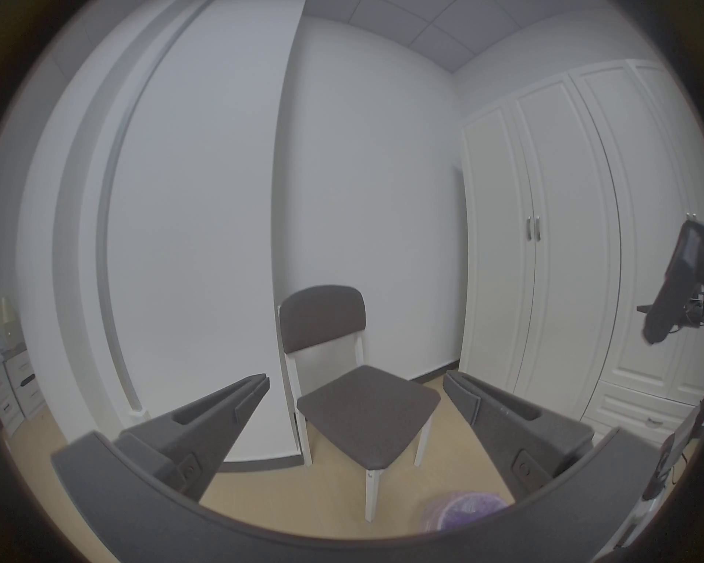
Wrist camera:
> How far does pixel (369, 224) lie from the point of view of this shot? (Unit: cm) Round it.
98
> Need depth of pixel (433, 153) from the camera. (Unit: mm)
1120
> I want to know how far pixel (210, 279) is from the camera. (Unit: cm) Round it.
50
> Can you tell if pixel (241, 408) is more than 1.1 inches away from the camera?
yep
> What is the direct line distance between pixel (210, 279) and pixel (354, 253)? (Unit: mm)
660
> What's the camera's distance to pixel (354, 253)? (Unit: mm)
967
